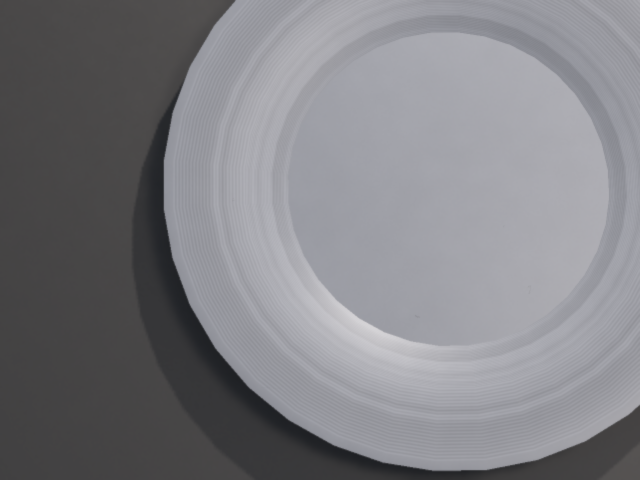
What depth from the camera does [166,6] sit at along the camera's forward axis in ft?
1.674

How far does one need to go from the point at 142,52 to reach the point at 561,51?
0.149m

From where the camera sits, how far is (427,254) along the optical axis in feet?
1.607

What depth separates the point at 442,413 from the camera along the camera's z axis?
0.473m

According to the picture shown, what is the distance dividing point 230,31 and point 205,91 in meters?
0.023

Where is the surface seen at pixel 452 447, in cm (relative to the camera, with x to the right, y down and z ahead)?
(4.4, 6.9, 46.9)

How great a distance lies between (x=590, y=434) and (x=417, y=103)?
12.9cm

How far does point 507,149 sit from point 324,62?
0.071 meters

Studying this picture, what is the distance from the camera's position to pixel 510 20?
50.1 cm

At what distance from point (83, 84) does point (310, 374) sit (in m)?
0.133

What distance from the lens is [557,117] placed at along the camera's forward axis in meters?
0.498

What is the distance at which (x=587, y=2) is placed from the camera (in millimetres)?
497

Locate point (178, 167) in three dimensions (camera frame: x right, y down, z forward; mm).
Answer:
(-49, -25, 485)

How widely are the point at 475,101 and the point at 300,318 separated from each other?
9.9cm

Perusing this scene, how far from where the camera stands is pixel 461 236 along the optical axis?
0.491m

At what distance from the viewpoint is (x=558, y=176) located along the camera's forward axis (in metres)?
0.495

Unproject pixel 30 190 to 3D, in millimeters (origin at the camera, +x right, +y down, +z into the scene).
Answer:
(-102, -17, 499)

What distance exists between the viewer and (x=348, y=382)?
18.71 inches
